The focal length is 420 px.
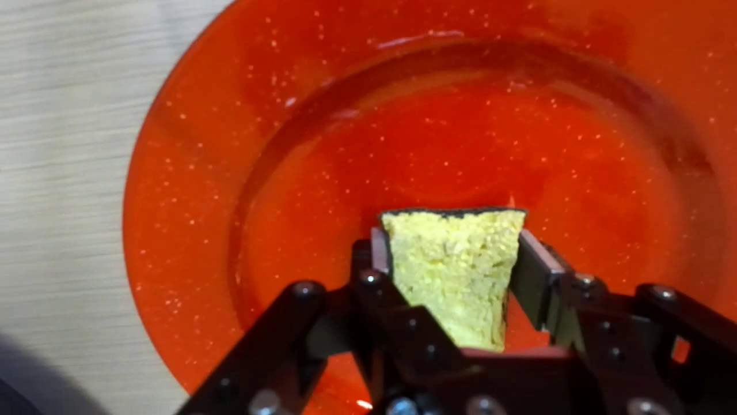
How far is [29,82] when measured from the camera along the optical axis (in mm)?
153

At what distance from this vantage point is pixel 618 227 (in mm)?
163

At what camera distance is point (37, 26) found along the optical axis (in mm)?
144

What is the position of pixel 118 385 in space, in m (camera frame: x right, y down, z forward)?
(-0.135, 0.096, 0.228)

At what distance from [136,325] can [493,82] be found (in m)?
0.195

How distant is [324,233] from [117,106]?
89mm

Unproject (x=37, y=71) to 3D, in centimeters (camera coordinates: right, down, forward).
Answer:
(-11.8, -4.9, 15.1)

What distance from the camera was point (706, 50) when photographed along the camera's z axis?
0.415ft

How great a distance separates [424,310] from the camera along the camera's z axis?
0.339 feet

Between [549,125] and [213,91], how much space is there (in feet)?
0.369

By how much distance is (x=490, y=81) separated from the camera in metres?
0.141

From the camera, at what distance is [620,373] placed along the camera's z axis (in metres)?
0.083

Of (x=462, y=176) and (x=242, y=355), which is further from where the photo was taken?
(x=462, y=176)

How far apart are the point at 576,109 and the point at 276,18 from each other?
102mm

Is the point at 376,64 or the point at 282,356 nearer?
the point at 282,356

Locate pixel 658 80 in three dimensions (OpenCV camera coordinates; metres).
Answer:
(0.092, -0.040, 0.133)

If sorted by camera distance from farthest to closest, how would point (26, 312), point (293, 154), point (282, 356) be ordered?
point (26, 312) > point (293, 154) > point (282, 356)

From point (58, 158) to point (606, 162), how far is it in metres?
0.208

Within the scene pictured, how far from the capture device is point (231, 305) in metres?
0.174

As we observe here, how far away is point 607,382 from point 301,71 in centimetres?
11.3

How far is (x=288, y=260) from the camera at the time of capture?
0.177 m

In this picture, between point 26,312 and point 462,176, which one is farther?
point 26,312

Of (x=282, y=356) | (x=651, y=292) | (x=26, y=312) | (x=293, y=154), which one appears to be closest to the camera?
(x=282, y=356)
